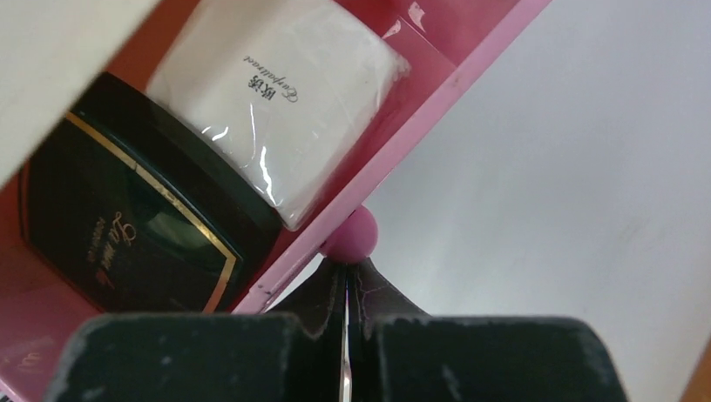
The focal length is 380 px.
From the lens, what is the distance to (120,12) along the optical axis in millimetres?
74

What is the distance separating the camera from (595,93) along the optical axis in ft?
0.985

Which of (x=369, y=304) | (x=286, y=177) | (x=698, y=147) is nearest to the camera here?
(x=369, y=304)

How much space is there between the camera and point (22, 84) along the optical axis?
0.072m

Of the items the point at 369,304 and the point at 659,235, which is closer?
the point at 369,304

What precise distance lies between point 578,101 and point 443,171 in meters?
0.120

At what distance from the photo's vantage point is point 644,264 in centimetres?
30.2

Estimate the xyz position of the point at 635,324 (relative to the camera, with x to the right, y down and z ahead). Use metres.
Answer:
(0.226, 0.099, 0.303)

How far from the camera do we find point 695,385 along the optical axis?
29.6 cm

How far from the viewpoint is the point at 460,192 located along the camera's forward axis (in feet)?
1.011

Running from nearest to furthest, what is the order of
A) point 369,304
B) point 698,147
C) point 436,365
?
point 436,365 < point 369,304 < point 698,147

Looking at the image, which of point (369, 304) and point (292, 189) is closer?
point (369, 304)

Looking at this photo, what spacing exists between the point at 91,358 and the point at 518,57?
1.105 ft

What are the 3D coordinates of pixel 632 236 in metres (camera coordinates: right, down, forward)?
(0.221, 0.028, 0.302)

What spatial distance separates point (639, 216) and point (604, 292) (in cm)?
6.7

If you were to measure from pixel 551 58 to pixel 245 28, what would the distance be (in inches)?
10.80

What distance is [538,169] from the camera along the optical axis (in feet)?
0.999

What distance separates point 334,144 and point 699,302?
351 mm

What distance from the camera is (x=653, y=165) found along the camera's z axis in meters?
0.299

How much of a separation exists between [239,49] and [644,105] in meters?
0.323

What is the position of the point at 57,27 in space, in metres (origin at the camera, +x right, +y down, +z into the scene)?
(-0.058, -0.034, 0.073)

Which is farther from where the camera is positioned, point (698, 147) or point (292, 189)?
point (698, 147)

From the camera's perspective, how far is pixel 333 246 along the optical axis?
115 millimetres
